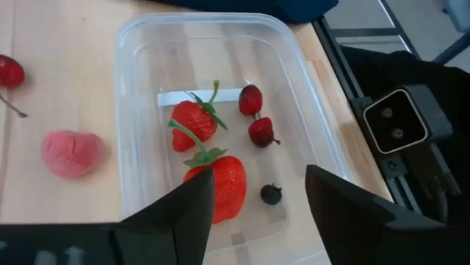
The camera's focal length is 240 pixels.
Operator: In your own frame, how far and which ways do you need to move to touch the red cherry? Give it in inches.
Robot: Left 6.5 inches; up 1.6 inches; forward 2.6 inches
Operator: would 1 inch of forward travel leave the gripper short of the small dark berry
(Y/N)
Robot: Y
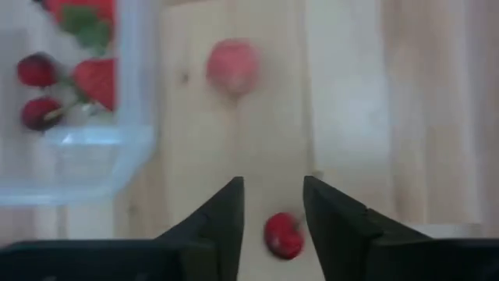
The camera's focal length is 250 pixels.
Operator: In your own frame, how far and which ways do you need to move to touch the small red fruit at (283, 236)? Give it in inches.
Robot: Right 0.3 inches; down 1.6 inches; forward 0.6 inches
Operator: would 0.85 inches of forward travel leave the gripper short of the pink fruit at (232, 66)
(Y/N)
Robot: Y
